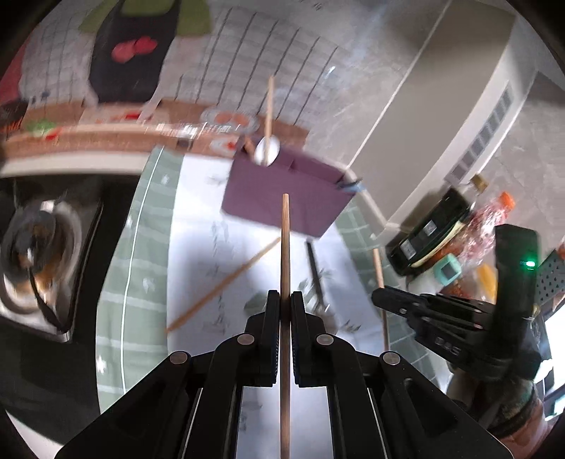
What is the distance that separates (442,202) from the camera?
313 mm

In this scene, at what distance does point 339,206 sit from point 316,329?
0.27 m

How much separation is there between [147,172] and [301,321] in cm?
34.0

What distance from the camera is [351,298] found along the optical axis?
1.053ft

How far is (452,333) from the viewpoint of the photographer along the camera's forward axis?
111mm

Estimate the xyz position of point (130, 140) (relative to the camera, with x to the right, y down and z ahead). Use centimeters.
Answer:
(-29.6, -19.0, 31.4)

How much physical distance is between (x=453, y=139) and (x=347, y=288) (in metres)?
0.33

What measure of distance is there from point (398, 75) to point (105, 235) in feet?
2.02

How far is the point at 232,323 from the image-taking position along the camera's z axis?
0.23m

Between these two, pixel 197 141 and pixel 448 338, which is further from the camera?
pixel 197 141

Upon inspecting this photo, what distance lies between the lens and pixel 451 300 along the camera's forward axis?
0.17m

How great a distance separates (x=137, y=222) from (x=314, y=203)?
25.1 cm

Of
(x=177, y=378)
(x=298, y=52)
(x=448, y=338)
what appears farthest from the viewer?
(x=298, y=52)

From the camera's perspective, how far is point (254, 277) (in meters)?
0.28

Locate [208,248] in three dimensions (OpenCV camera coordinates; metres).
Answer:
(-0.100, 0.013, 0.278)

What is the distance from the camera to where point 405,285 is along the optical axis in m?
0.40

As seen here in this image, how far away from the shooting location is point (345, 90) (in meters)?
0.36

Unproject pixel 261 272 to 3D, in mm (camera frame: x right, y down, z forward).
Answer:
(-29, 45, 290)

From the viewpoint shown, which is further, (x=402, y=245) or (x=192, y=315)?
(x=402, y=245)

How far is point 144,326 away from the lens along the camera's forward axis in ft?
0.57

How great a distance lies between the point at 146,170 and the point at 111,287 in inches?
8.34

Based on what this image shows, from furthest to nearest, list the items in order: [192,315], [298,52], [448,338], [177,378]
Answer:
[298,52], [192,315], [448,338], [177,378]

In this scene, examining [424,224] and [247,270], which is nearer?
[247,270]
